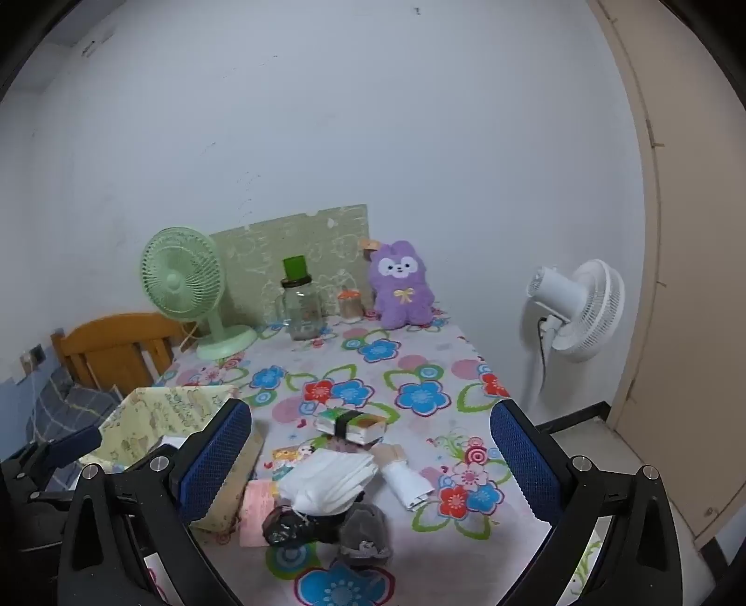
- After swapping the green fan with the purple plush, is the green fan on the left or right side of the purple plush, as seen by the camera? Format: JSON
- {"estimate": "right"}
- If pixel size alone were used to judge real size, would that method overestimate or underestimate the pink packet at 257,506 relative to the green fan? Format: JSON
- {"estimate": "overestimate"}
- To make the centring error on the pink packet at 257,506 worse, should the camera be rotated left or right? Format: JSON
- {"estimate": "right"}
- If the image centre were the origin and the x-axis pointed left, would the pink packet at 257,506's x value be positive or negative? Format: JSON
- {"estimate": "positive"}
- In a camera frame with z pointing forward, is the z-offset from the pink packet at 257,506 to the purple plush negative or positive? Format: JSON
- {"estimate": "positive"}
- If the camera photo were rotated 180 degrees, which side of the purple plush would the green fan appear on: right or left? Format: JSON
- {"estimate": "right"}
